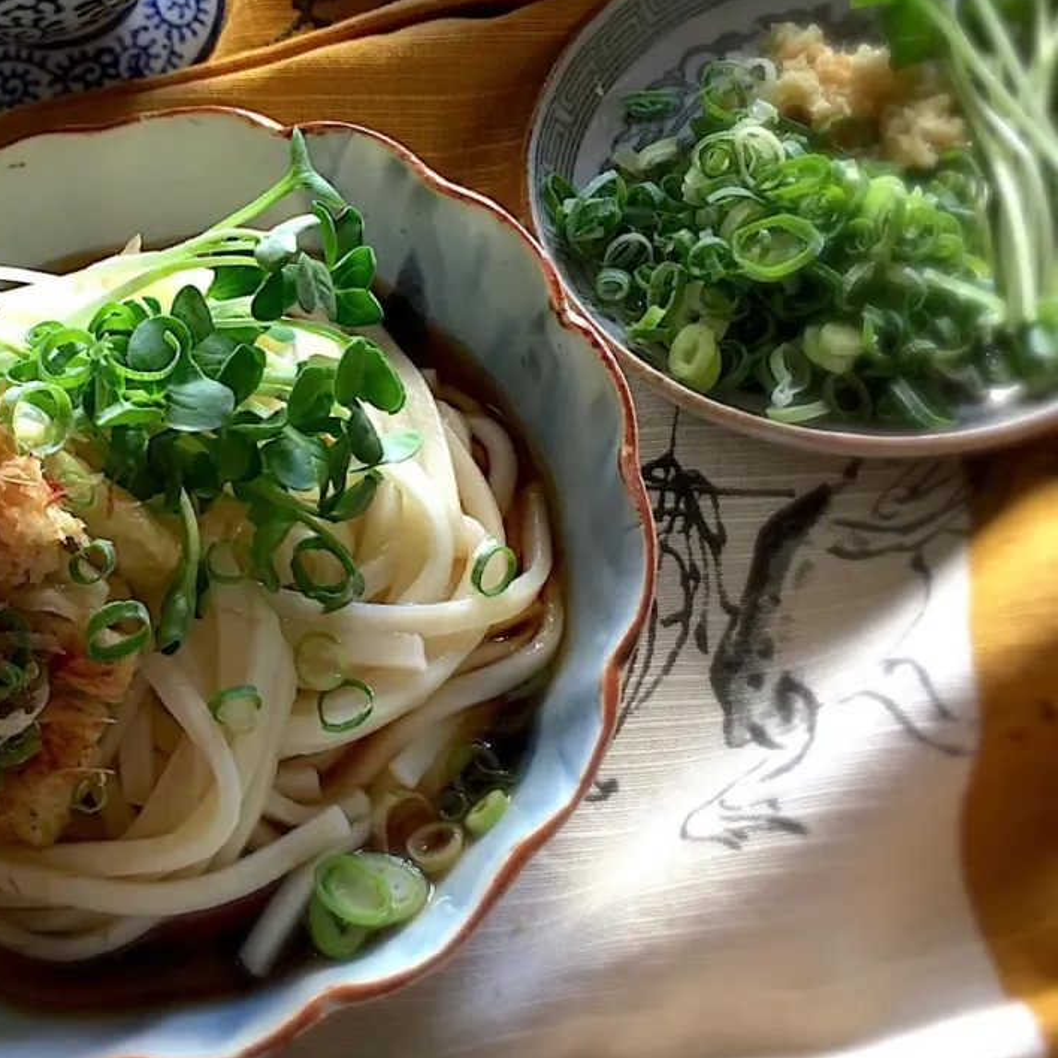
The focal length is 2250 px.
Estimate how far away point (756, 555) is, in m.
0.46
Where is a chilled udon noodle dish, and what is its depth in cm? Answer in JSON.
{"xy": [159, 595], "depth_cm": 40.7}
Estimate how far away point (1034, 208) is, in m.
0.49
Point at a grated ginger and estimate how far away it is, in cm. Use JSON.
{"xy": [864, 94], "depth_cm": 50.2}
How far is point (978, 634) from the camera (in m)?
0.43
